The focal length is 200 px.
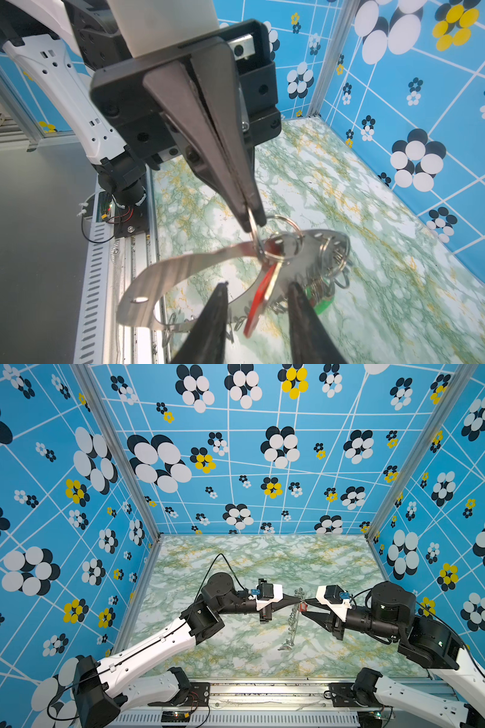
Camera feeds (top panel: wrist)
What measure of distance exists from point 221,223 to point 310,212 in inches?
9.86

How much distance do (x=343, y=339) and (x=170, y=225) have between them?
0.433 meters

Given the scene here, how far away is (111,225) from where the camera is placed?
0.498 metres

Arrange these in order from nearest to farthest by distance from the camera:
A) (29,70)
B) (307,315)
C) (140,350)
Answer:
1. (307,315)
2. (29,70)
3. (140,350)

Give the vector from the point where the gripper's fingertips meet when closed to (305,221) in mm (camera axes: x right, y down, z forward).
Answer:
(170, 53, 456)

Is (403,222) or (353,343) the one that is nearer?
(353,343)

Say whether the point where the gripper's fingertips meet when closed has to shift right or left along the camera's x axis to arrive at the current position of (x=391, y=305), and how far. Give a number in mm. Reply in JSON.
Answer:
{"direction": "right", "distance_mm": 324}

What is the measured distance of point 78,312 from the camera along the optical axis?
39.4 centimetres

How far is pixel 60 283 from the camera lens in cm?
42.0

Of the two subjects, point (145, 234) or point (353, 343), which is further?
point (145, 234)

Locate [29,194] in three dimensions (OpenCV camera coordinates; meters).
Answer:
(-0.506, 0.025, 0.530)

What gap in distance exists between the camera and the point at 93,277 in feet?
1.413

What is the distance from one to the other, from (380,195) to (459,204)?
0.185 metres

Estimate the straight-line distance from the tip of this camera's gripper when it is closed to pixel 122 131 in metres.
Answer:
0.112

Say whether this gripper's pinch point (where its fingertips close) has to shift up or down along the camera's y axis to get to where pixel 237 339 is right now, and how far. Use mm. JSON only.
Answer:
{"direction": "down", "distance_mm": 222}

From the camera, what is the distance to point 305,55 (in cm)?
76.2

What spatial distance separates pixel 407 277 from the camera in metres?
0.476

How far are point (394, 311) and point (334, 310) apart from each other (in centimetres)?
13.7

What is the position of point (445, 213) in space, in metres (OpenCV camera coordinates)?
(0.582, 0.085, 0.546)

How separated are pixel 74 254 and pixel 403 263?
0.761 metres

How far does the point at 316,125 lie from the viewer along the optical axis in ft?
2.812

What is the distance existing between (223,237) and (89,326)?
0.275 m

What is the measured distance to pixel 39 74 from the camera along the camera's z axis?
323 mm

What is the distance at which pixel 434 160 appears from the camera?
1.797 feet

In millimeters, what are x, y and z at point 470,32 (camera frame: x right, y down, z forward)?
(540, -335, 434)

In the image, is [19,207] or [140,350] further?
[19,207]

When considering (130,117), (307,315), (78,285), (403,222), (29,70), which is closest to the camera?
(307,315)
